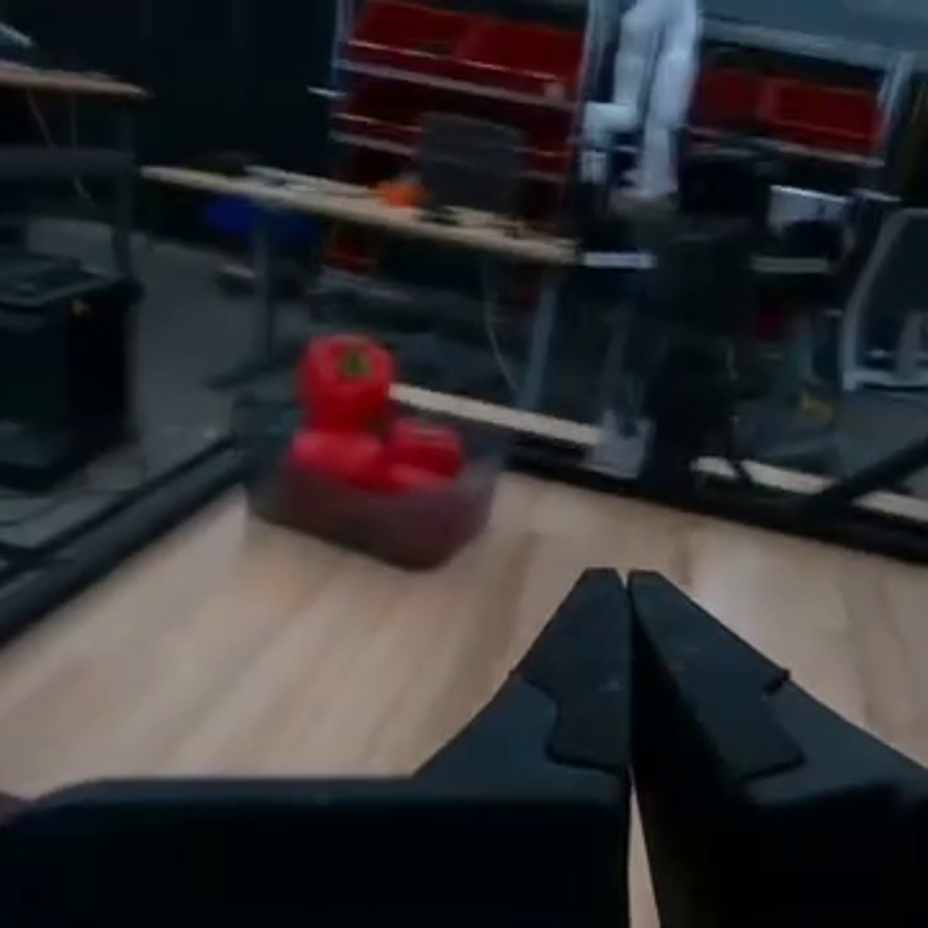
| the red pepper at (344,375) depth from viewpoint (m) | 0.68 |
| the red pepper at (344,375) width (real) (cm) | 7 |
